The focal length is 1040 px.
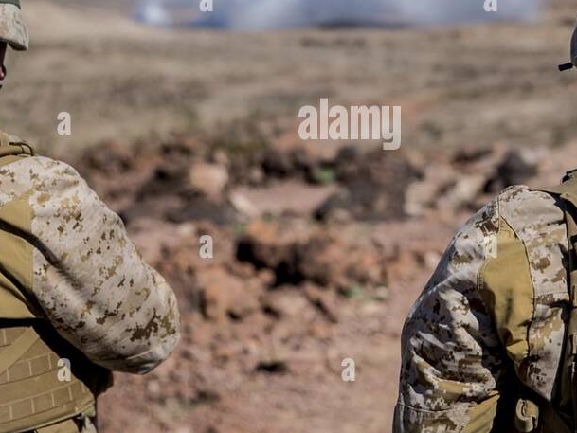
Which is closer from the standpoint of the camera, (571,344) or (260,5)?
(571,344)

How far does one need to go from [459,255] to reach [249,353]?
4.61 metres

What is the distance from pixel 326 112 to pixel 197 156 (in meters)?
9.90

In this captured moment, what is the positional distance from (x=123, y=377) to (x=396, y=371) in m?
1.63

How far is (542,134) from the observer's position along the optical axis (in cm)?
1887

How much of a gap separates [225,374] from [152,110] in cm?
1906

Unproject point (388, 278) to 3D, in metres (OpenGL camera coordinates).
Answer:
(0.74, -0.45, -7.64)

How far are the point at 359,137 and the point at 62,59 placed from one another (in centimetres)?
2067

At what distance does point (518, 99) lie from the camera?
77.6ft

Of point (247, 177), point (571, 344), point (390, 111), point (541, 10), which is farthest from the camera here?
point (541, 10)

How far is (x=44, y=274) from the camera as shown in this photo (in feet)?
8.14

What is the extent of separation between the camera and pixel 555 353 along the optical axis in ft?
6.83

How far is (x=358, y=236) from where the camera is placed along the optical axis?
9302 millimetres

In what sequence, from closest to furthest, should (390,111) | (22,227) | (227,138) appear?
1. (22,227)
2. (227,138)
3. (390,111)

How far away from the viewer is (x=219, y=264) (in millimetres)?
7731

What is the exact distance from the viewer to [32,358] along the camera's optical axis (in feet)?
8.43

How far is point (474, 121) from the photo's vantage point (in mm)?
20952

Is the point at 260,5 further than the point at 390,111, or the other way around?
the point at 260,5

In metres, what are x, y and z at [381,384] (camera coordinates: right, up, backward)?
(0.55, -0.99, -6.20)

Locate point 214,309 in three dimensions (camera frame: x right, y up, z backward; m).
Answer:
(-0.49, -0.61, -7.00)

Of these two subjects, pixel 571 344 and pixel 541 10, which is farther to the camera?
pixel 541 10

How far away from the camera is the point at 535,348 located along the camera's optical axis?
6.85 ft

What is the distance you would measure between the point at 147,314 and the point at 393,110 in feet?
66.0
